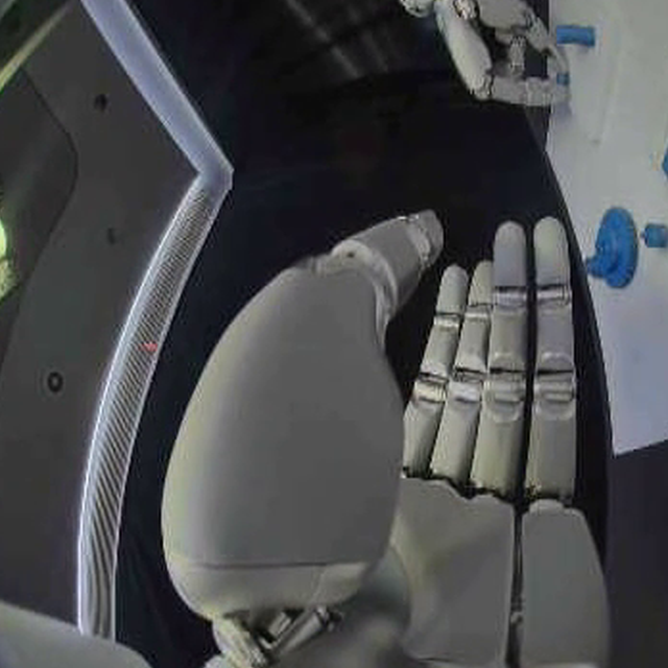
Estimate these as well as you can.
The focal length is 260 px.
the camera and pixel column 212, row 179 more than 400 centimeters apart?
no
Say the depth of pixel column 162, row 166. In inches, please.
approximately 54.4 inches
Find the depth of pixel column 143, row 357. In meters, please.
approximately 1.392 meters
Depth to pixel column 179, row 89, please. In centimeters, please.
approximately 135.3 centimeters
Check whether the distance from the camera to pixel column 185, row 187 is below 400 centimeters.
yes
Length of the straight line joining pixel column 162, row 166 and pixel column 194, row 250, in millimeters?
approximately 513 millimeters
